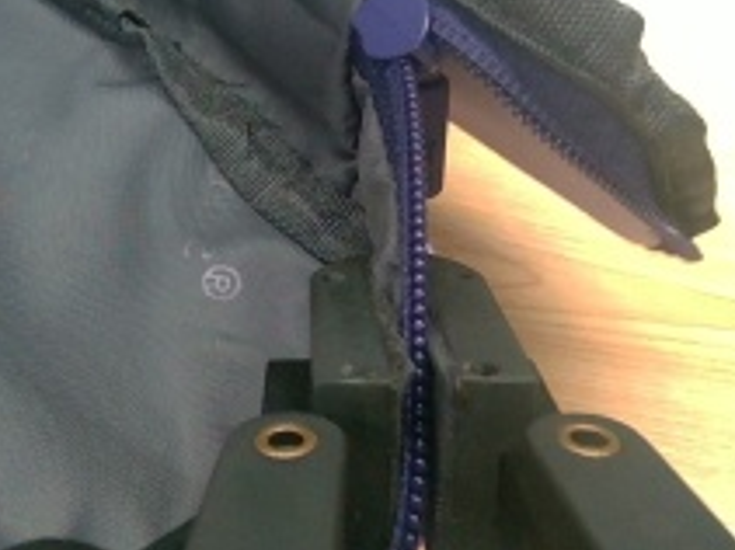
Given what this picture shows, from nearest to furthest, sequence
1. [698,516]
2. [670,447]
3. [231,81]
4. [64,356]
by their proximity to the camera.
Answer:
[698,516], [64,356], [231,81], [670,447]

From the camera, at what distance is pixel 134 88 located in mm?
144

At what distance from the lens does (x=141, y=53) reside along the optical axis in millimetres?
148

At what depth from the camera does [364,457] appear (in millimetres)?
76

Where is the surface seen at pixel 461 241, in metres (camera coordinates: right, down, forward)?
(0.027, -0.010, 0.225)

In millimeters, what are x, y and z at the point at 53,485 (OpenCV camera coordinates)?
(-44, 29, 103)

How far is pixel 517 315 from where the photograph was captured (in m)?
0.210

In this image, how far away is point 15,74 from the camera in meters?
0.152

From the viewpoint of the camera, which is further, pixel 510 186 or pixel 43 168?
pixel 510 186

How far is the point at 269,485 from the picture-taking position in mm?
64

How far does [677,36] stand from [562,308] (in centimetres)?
13.2

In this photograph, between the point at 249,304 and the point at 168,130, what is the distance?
4.1 cm

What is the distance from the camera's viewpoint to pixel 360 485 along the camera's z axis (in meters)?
0.076

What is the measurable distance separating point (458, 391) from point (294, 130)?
6.1 centimetres

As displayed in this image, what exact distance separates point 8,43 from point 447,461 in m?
0.136

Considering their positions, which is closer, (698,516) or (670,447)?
(698,516)

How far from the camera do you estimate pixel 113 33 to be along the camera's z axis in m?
0.153

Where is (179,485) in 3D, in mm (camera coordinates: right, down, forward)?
(-26, 29, 102)

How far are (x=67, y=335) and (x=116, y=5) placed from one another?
7.5 cm

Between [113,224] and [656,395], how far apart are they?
0.463 feet

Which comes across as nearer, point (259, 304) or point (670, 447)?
point (259, 304)

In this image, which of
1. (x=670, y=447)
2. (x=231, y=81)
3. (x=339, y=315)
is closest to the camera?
(x=339, y=315)

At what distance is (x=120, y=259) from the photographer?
0.391 ft
